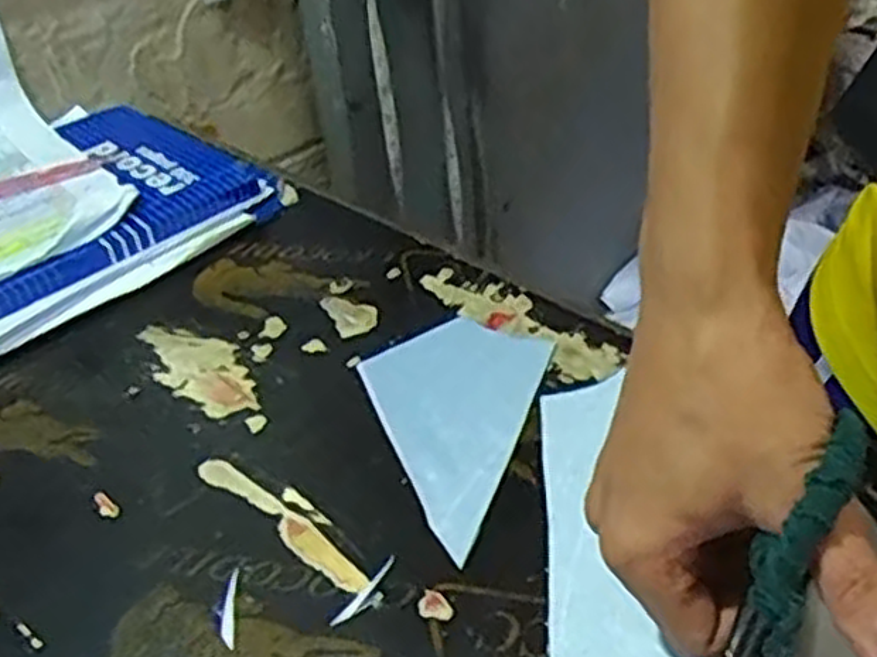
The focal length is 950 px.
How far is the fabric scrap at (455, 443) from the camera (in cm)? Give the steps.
Edge pixels: (364, 359), (463, 567)
True size ~ 11.5 cm
Size in the image = sqrt((463 - 364)**2 + (567 - 359)**2) = 230 px
Distance from the camera = focal length * true size / size in the image = 950 * 11.5 / 230 = 47.5 cm
